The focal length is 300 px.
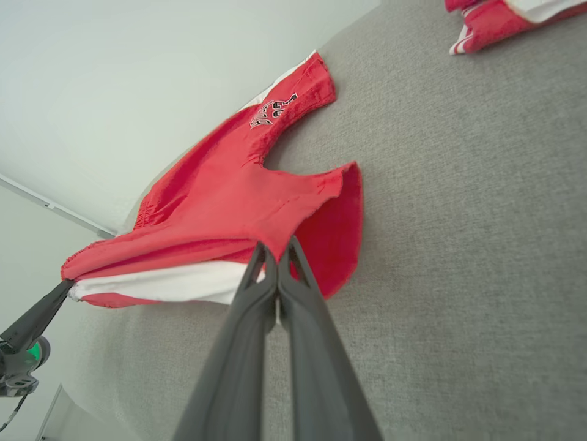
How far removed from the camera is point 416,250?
0.155m

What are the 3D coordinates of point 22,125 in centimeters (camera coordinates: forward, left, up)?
(66.9, 66.6, 23.4)

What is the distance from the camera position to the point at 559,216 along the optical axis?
122 mm

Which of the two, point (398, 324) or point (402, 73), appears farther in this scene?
point (402, 73)

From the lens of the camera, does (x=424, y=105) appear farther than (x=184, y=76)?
No

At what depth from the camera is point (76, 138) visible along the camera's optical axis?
711 millimetres

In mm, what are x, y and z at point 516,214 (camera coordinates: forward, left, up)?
(133, -95, 3)

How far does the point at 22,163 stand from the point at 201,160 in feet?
2.628

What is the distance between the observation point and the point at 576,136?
133 millimetres

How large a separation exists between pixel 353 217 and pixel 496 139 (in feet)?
0.266

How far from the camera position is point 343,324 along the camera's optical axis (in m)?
0.167

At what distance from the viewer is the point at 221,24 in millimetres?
516

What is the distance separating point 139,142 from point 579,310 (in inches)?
32.38

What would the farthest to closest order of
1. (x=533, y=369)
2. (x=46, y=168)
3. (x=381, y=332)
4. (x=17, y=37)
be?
(x=46, y=168), (x=17, y=37), (x=381, y=332), (x=533, y=369)

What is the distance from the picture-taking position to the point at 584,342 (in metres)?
0.104

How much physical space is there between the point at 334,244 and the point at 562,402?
0.111 meters

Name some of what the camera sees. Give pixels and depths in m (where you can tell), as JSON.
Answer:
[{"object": "counter", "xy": [488, 245], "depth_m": 0.134}, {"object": "shorts", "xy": [225, 203]}, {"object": "folded garment", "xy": [488, 25], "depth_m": 0.180}]

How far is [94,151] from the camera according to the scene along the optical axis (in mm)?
750
